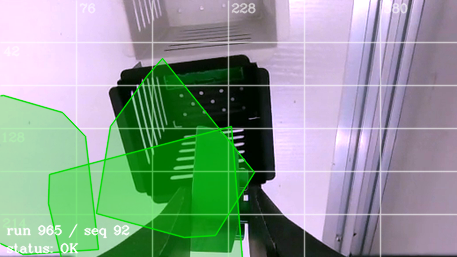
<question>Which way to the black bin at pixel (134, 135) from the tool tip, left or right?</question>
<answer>left</answer>
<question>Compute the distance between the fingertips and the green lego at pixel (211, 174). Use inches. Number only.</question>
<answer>0.4</answer>
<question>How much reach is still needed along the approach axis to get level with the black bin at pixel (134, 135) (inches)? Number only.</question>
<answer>2.2</answer>
